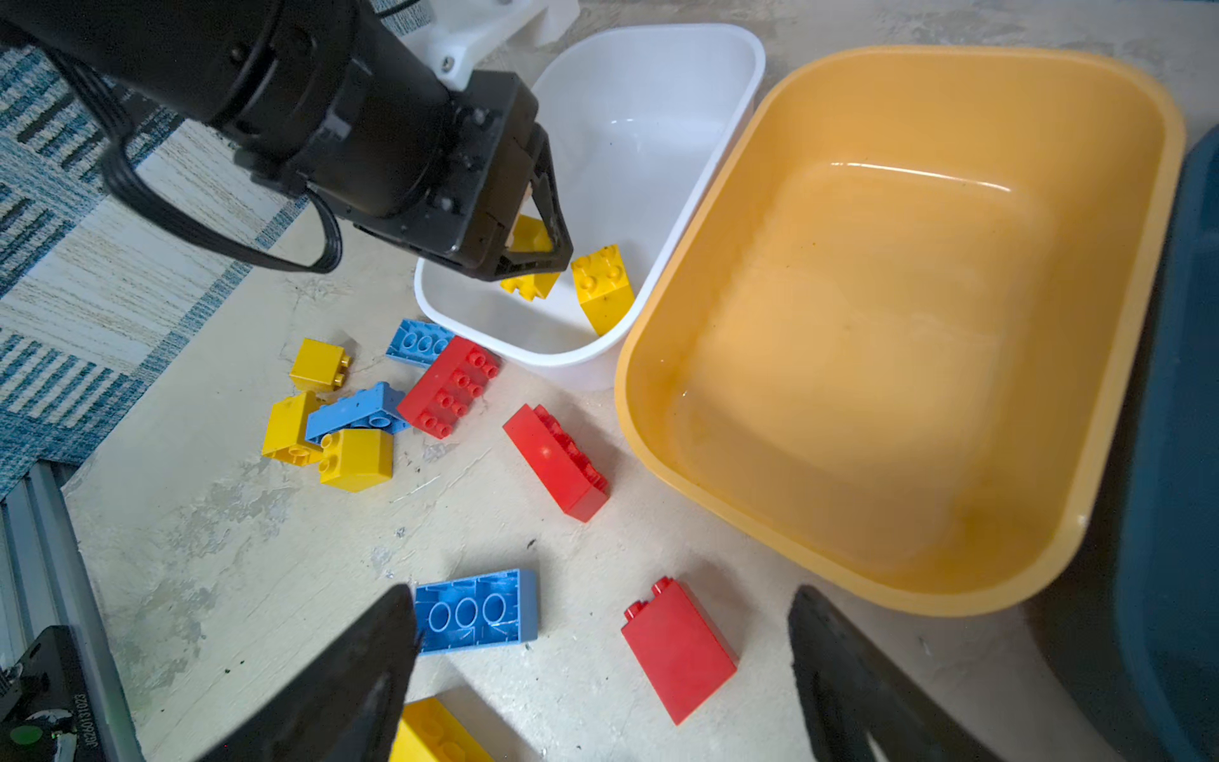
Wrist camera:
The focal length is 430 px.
| required jaw opening for the small red brick at x=679, y=649 | 3 cm |
| more remote of the small red brick at x=679, y=649 and the empty yellow-orange tub at x=923, y=330 | the empty yellow-orange tub |
